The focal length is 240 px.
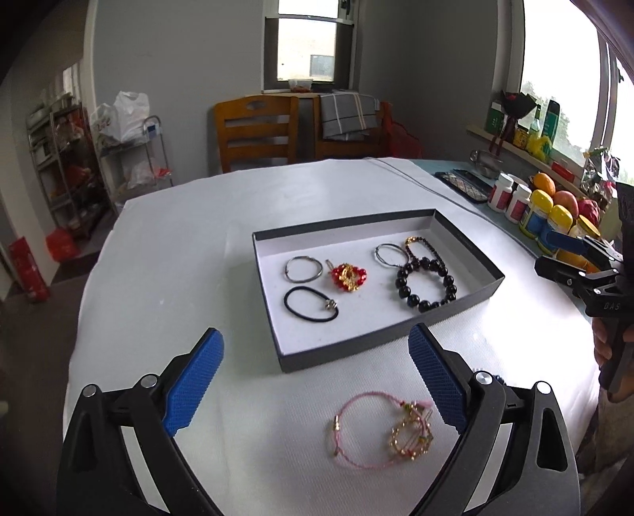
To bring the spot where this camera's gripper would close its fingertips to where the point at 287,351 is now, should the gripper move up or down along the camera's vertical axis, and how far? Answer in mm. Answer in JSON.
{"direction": "down", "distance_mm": 51}

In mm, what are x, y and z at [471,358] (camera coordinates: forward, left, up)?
(215, -170, -106)

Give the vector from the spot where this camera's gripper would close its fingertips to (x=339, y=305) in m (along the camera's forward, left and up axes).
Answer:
(0.135, -0.025, -0.012)

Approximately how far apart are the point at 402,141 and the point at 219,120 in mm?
926

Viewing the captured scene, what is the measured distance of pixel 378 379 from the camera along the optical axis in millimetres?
204

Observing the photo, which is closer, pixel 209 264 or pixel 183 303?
pixel 183 303

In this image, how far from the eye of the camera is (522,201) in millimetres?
407

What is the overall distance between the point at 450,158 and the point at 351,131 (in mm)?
528

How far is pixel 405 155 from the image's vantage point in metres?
1.116

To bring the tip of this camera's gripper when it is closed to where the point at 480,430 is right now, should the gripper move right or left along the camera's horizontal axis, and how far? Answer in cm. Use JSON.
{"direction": "right", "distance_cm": 4.4}

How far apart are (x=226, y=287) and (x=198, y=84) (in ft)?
3.754

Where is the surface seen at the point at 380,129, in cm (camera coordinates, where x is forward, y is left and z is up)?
(112.1, -33.4, 69.9)

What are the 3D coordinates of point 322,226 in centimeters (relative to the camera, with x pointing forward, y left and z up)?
(32.0, -0.7, 4.8)

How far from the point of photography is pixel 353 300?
27.1 cm

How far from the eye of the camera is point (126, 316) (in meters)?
0.232

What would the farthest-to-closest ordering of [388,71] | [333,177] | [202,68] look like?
[388,71], [202,68], [333,177]

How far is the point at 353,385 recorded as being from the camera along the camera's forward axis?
0.658ft

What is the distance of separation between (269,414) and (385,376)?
0.112 m

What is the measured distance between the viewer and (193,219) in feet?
1.280

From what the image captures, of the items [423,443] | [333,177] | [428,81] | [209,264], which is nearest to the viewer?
[423,443]

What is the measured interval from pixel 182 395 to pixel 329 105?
4.098ft

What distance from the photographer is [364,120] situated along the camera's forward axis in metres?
1.074

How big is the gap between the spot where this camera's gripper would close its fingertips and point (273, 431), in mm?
117

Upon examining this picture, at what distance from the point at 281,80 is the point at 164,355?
1.380 m

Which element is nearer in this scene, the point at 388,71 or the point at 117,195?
the point at 117,195

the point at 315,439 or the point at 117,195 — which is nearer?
the point at 315,439

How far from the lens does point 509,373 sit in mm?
193
